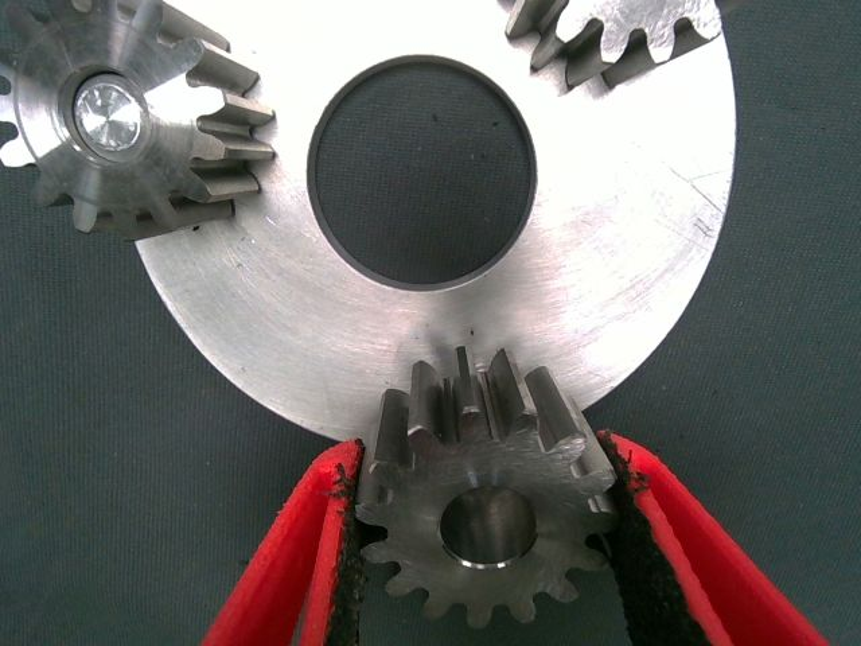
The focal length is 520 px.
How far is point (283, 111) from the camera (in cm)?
11.2
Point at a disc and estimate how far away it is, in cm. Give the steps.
Position in the image: (606, 310)
Opposite edges: (229, 220), (721, 220)
Size in the image = 721 - 229 = 492 px
Physical size ~ 11.3 cm
Depth = focal length * physical size / size in the image = 520 * 11.3 / 492 = 11.9 cm
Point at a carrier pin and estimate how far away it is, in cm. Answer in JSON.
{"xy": [108, 116], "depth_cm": 8.8}
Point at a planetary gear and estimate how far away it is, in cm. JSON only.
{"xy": [478, 512], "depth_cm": 8.4}
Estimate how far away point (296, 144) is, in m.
0.114
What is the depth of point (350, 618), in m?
0.070
